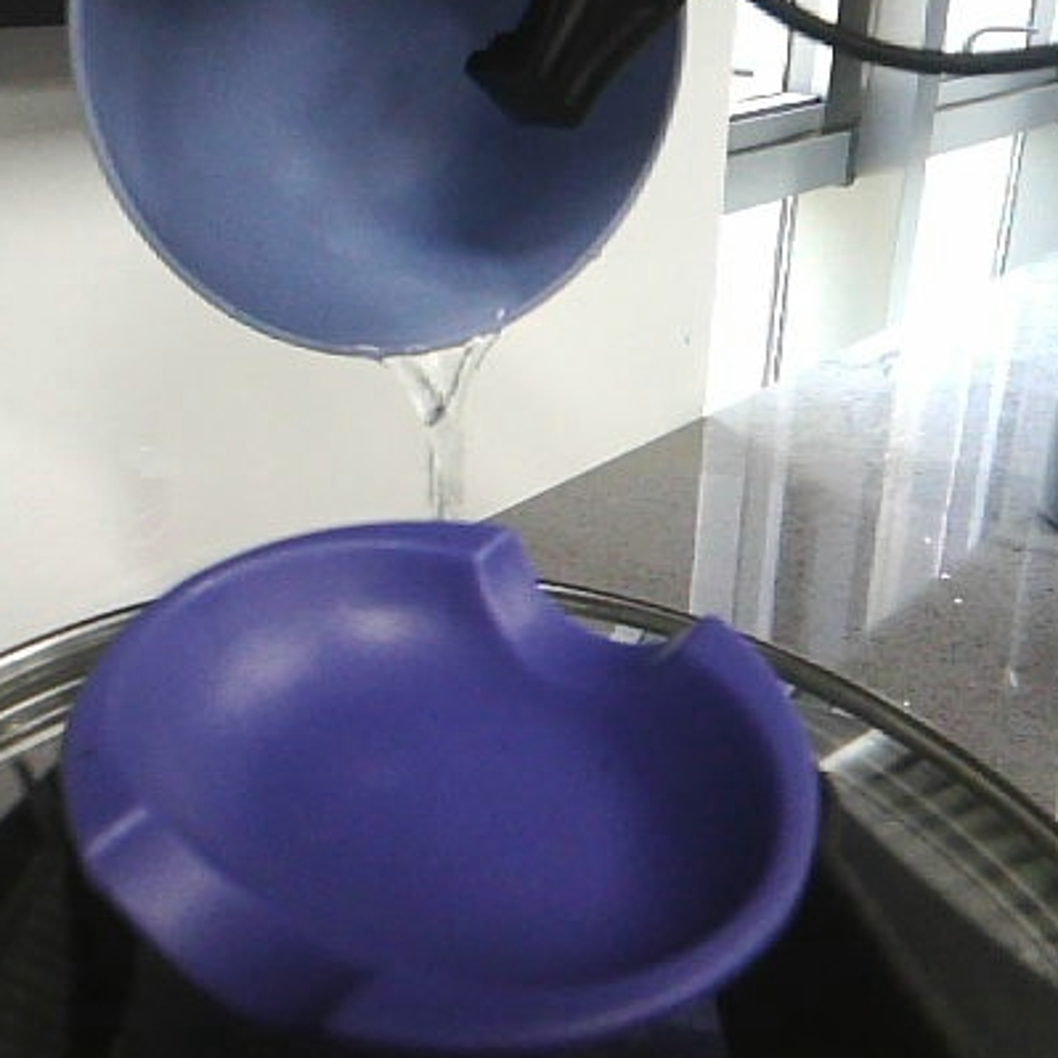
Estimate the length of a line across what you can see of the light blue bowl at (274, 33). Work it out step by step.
True span ~ 13.9 cm
Opposite edges: (88, 117), (664, 117)
Span in pixels = 664 - 88 = 576 px
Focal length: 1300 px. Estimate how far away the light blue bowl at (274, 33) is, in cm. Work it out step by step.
Depth = focal length * true span / span in pixels = 1300 * 13.9 / 576 = 31.4 cm
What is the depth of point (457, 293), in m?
0.335
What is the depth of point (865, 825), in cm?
10.1
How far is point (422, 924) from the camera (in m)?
0.102
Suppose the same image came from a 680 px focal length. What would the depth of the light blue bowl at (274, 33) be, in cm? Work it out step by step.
Depth = focal length * true span / span in pixels = 680 * 13.9 / 576 = 16.4 cm
